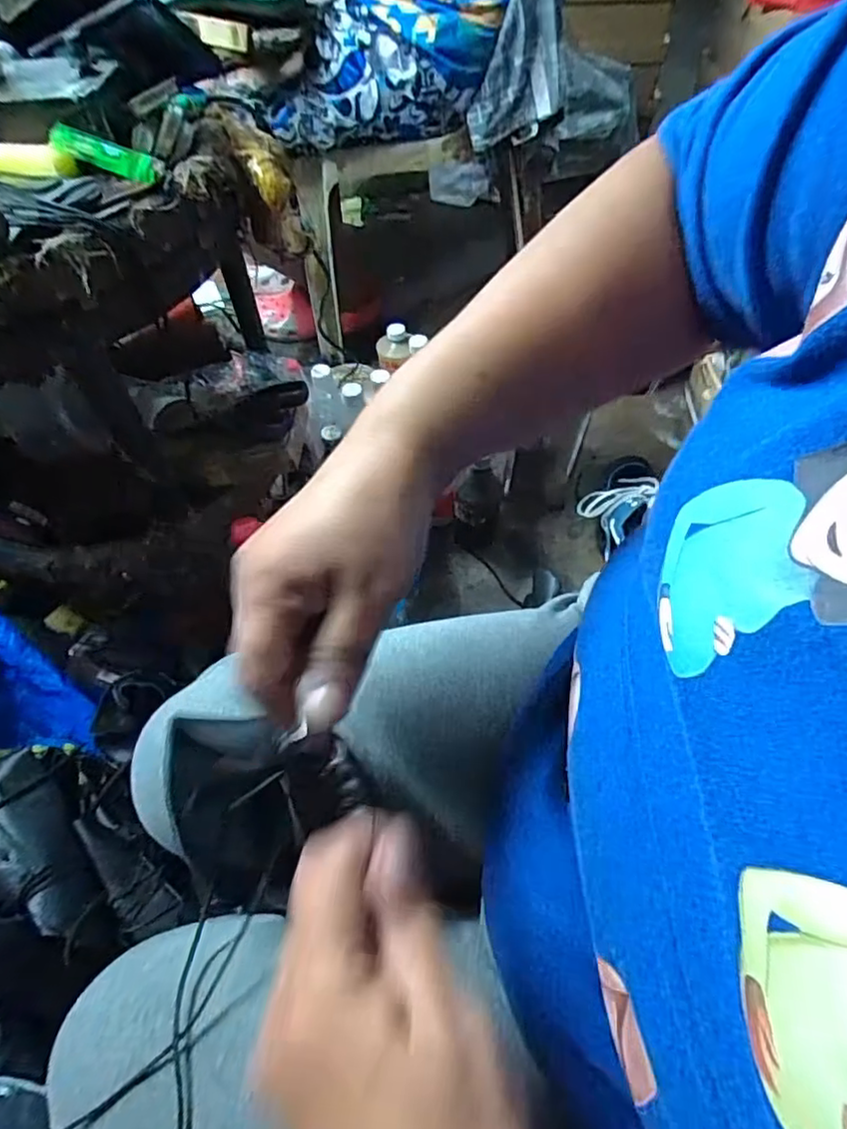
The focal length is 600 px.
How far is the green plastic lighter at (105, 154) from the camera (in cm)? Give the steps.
Opposite edges: (49, 136), (161, 175)
Actual span ≈ 9.0 cm
Apparent span = sqrt((161 - 49)^2 + (175 - 136)^2) = 119 px
Depth = focal length * actual span / apparent span = 600 * 9.0 / 119 = 45.4 cm
